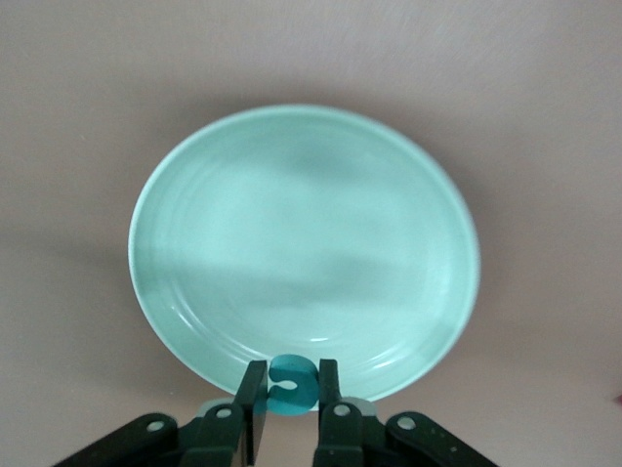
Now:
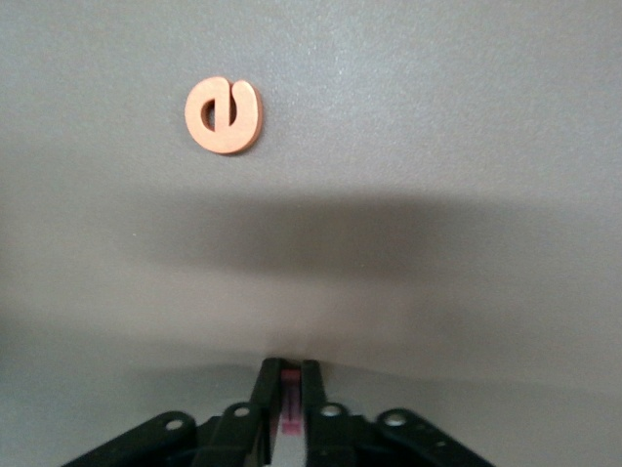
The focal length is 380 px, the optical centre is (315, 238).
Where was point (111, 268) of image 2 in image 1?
[564, 313]
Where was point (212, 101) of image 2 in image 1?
out of view
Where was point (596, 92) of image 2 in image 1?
out of view
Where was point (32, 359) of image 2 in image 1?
[482, 354]
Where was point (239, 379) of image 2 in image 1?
[607, 377]
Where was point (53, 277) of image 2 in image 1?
[522, 314]
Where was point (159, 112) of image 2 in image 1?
out of view
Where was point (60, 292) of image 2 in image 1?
[522, 322]
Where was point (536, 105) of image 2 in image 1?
out of view
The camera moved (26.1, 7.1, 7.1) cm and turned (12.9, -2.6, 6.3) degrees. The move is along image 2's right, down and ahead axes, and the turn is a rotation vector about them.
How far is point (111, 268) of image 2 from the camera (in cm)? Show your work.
In image 1: (564, 313)
Lens distortion: small
Corrected for the turn = (564, 313) rotated by (-12.9, 2.6, -6.3) degrees = (620, 379)
Disparity in x = 620 - 111 = 509 px
Pixels from centre = 620 - 315 = 305 px
Depth = (focal length * move right - pixels from centre * move ahead) / disparity = (380 * 26.1 - 305 * 7.1) / 509 = (9918 - 2165.5) / 509 = 7752.5 / 509 = 15.2 cm
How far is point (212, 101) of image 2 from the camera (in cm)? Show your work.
In image 1: out of view, so can't triangulate
Depth: about 12.9 cm
